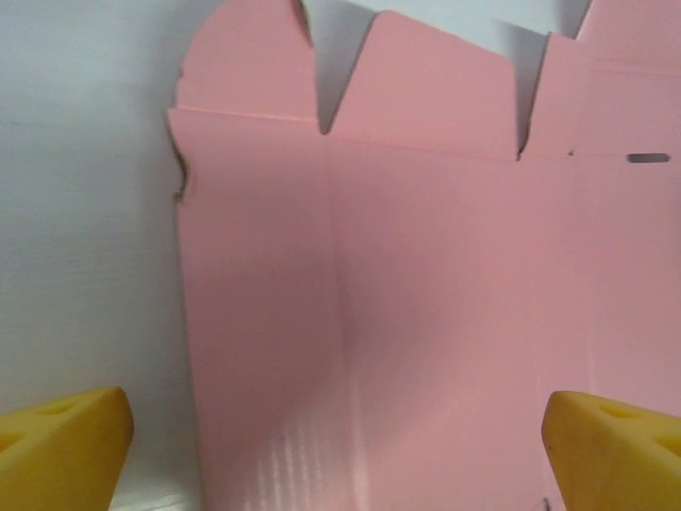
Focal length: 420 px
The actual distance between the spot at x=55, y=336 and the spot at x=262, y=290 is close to forty-eight millimetres.
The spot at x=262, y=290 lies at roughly one hundred thirteen millimetres from the camera.
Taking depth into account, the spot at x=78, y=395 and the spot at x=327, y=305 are sixty-five millimetres apart.
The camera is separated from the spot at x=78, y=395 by eighty-seven millimetres.
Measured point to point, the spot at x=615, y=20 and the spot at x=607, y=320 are one hundred forty-seven millimetres apart.
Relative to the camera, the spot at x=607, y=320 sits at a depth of two hundred five millimetres.
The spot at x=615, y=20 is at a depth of two hundred one millimetres.
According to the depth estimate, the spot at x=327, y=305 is one hundred twenty-three millimetres from the camera.
